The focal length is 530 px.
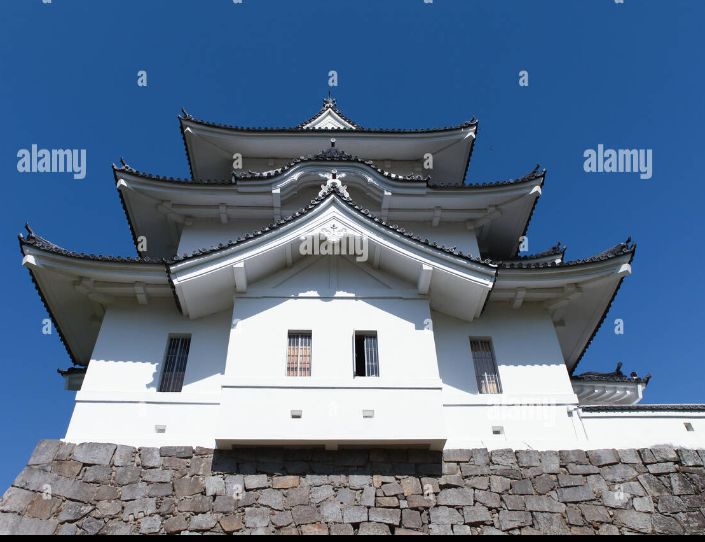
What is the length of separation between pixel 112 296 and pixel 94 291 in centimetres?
36

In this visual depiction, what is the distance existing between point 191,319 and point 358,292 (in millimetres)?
3422

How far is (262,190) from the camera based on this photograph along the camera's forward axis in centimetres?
1288

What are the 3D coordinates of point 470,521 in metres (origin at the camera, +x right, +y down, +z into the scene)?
(1.82, 3.85, 8.21)

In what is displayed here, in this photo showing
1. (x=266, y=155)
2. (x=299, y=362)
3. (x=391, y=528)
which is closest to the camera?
(x=391, y=528)

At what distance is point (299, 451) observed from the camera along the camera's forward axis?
28.5 feet

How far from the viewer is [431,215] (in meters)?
13.5

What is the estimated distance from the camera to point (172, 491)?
8.31 meters

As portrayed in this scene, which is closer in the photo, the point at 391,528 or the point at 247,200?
the point at 391,528

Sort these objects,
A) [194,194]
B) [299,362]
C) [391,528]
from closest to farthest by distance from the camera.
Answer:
[391,528] < [299,362] < [194,194]

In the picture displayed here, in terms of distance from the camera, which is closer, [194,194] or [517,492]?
[517,492]

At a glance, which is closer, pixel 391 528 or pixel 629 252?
pixel 391 528

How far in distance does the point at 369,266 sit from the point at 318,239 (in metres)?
1.17

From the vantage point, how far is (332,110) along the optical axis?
1683 centimetres

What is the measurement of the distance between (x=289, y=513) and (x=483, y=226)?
859 cm

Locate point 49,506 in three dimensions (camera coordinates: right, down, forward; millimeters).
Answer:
(-4708, 3652, 8060)

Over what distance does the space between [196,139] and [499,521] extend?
12.1 meters

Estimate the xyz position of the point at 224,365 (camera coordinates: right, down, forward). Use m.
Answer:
(-2.46, 1.80, 10.05)

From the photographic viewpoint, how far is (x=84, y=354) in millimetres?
12079

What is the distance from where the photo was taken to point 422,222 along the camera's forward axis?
44.9ft

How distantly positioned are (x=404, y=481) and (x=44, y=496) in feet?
18.7

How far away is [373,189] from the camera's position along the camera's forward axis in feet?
43.9
